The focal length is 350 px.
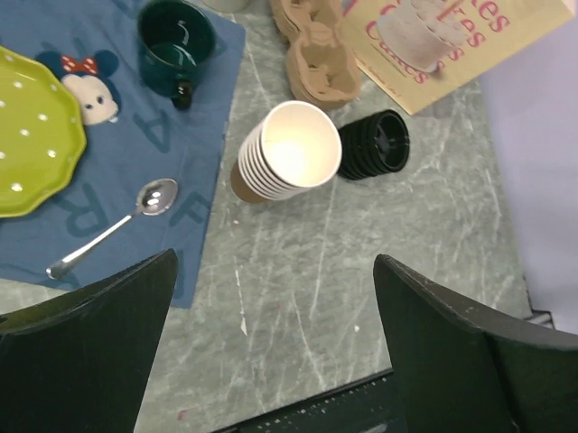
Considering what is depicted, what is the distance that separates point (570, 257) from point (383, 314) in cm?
75.4

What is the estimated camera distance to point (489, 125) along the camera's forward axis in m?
0.76

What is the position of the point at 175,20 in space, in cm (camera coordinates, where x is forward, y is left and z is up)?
(43.4, 13.9, 24.6)

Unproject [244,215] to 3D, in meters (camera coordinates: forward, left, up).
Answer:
(0.494, 0.061, 0.005)

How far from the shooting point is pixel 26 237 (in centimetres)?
38.2

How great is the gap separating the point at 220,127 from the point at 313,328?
315mm

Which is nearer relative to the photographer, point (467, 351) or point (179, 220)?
point (467, 351)

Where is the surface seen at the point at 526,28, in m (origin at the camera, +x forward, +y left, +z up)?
(0.457, -0.312, 0.249)

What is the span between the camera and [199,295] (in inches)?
17.76

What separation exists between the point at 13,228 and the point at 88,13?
0.28 meters

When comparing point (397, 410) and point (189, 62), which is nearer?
point (189, 62)

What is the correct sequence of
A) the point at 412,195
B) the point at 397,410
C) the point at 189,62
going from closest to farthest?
the point at 189,62
the point at 397,410
the point at 412,195

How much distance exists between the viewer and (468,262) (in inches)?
26.10

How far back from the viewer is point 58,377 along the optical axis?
0.245 feet

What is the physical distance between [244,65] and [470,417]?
545 millimetres

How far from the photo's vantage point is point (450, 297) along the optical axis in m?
0.10

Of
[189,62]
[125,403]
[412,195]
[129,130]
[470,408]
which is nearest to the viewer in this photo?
[470,408]

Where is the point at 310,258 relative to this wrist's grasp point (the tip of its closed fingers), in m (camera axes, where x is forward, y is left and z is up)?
(0.376, -0.039, -0.041)

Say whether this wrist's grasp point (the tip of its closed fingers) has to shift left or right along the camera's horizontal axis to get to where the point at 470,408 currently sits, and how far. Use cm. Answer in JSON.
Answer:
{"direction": "right", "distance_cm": 4.4}

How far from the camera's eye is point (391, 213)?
0.60 meters

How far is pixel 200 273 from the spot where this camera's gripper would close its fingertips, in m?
0.33

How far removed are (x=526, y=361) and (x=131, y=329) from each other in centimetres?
10.1

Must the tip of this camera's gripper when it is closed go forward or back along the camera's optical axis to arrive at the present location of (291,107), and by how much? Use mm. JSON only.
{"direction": "forward", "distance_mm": 210}

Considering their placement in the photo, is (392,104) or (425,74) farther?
(392,104)

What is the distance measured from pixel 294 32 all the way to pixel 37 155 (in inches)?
14.75

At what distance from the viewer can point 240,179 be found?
424mm

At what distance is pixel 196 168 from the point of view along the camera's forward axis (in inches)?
18.50
